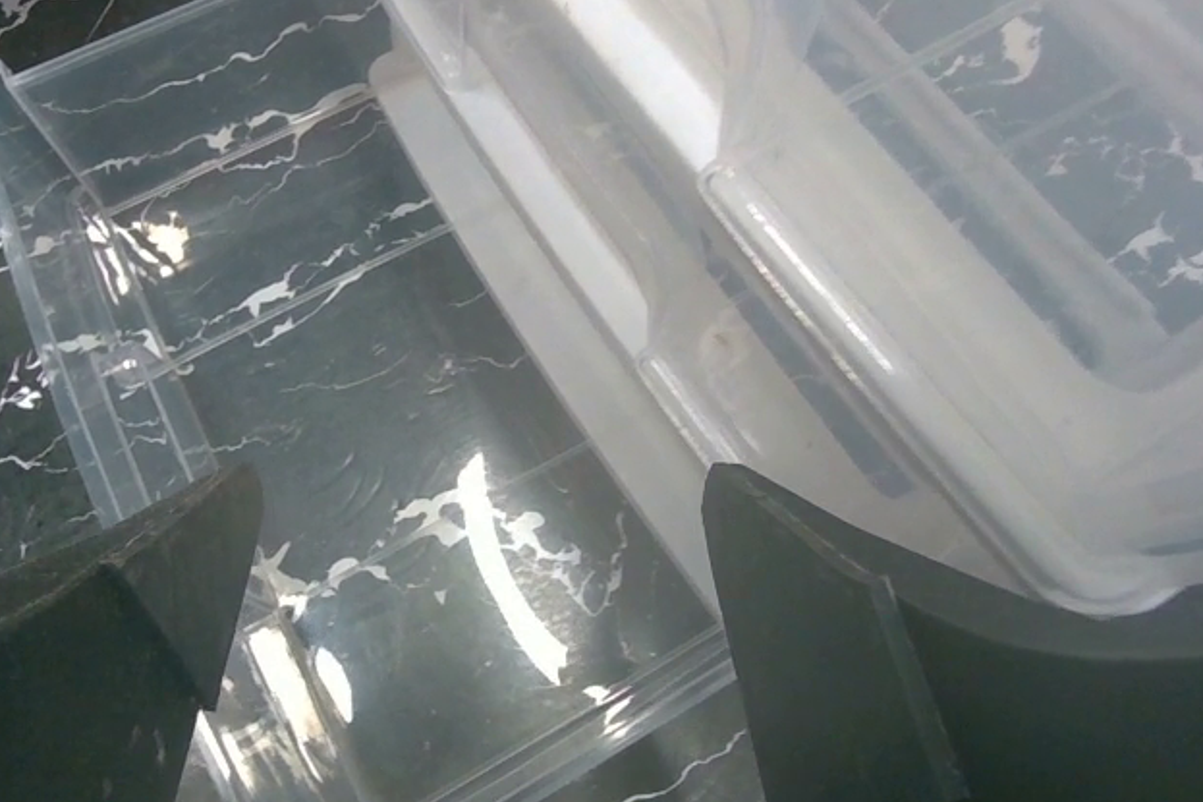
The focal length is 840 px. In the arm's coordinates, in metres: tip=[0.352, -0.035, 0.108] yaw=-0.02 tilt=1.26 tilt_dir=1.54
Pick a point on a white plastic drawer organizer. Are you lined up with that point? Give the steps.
White plastic drawer organizer: at (844, 163)
Where the gripper would land if it went straight down: (473, 569)
Error right in the picture ≈ 0.051 m
Error up in the picture ≈ 0.033 m
Picture right, in the arm's axes = (cos(yaw), sin(yaw)) = (cos(-0.02), sin(-0.02)) = (1.000, -0.020)
Picture up, in the arm's axes = (-sin(yaw), cos(yaw)) = (0.020, 1.000)
Move = error right × picture right + error up × picture up = 0.051 × (1.000, -0.020) + 0.033 × (0.020, 1.000) = (0.052, 0.032) m
New position = tip + move = (0.352, -0.035) + (0.052, 0.032) = (0.404, -0.003) m
Length of the move = √(0.052² + 0.032²) = 0.061 m
Lined up (within 0.02 m)? 0.061 ≥ 0.02, so no
